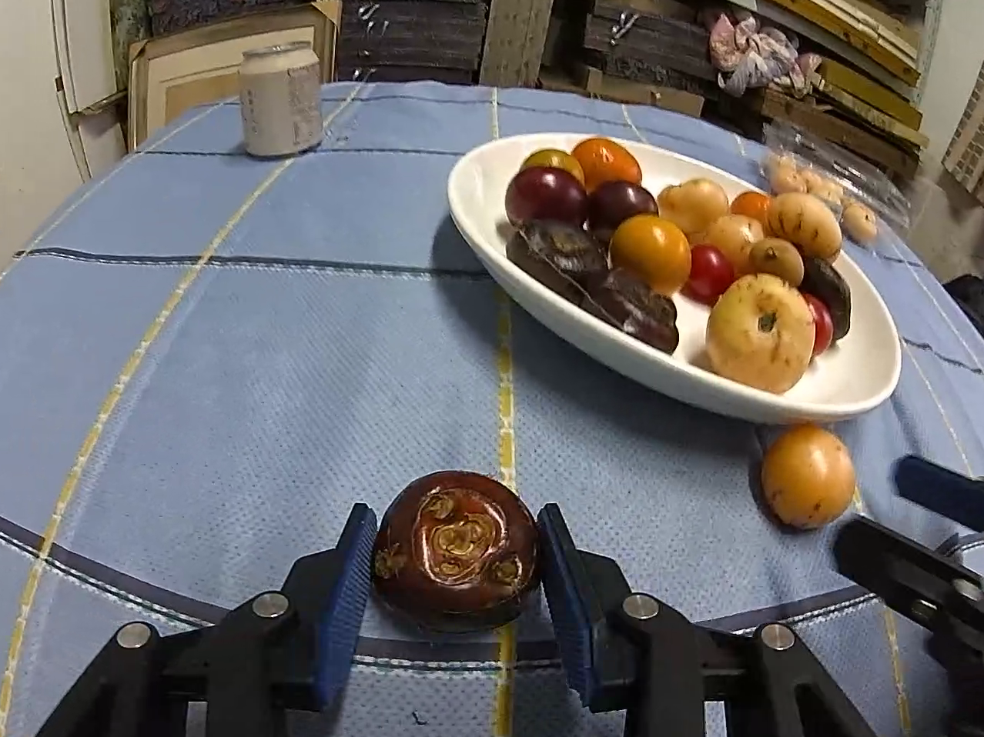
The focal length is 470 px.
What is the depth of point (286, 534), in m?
0.130
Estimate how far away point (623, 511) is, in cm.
14.3
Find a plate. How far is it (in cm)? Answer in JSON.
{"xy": [855, 374], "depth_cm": 17.1}
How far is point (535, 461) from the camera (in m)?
0.154
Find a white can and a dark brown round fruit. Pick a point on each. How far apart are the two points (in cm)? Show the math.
White can: at (282, 82), depth ≈ 26.9 cm
Dark brown round fruit: at (456, 540), depth ≈ 10.5 cm
Gap across the image ≈ 28.8 cm
Depth gap = 26.9 - 10.5 = 16.4 cm
Straight-line distance = √(gap across the image² + depth gap²) = √(28.8² + 16.4²) = 33.1 cm
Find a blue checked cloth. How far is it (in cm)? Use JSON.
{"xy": [311, 308], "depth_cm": 19.7}
